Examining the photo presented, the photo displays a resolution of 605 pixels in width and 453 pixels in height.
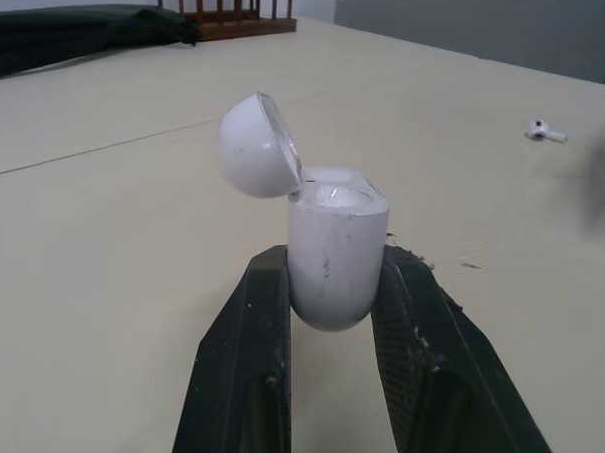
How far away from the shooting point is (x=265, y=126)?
0.243 feet

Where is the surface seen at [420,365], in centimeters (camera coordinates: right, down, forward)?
(1.8, 2.2, 6.2)

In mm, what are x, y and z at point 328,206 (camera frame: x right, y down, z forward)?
(5, -4, 74)

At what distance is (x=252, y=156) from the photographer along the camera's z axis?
0.243 feet

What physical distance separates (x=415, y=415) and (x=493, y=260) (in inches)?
6.04

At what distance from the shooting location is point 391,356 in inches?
2.83

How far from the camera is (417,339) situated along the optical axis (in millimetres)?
63

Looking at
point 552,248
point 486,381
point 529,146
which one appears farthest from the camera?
point 529,146

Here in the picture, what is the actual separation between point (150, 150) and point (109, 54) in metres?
0.291

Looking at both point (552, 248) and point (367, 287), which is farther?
point (552, 248)

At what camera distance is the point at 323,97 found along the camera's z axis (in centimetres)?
39.5

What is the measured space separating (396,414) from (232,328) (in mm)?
33

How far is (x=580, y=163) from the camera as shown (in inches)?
11.87

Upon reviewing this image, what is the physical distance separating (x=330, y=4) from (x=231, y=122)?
92.8 cm

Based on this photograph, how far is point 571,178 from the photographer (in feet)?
0.917

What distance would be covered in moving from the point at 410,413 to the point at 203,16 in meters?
0.720

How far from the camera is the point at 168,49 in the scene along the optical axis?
0.522m

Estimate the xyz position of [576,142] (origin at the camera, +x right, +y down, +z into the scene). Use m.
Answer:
(0.232, -0.071, 0.335)

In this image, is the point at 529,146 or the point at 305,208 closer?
the point at 305,208

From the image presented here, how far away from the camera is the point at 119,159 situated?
10.07 inches

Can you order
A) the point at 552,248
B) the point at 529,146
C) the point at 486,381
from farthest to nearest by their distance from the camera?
1. the point at 529,146
2. the point at 552,248
3. the point at 486,381

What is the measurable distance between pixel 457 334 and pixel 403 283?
1.3 centimetres

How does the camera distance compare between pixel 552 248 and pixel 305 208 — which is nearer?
pixel 305 208
